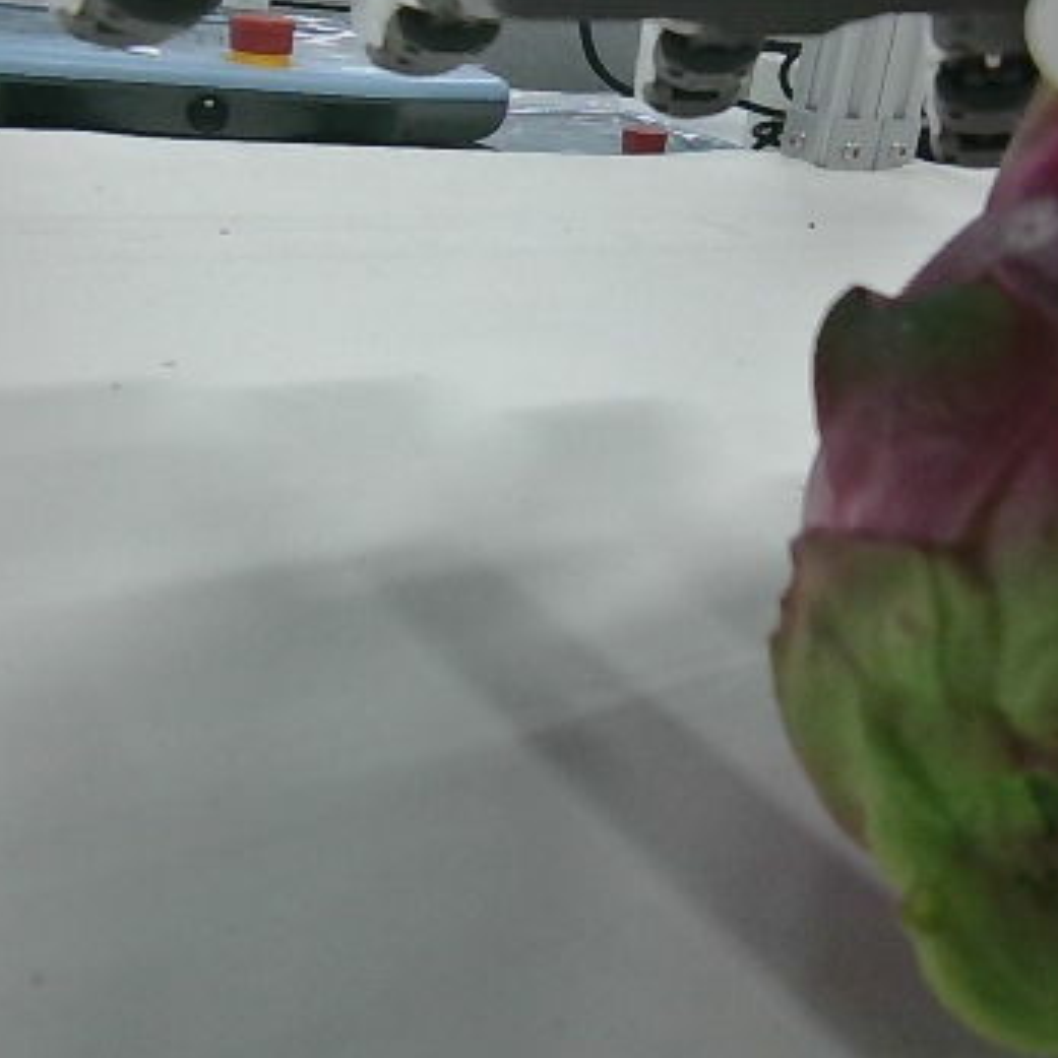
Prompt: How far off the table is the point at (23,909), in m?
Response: 0.000

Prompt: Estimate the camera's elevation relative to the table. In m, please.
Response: 0.110

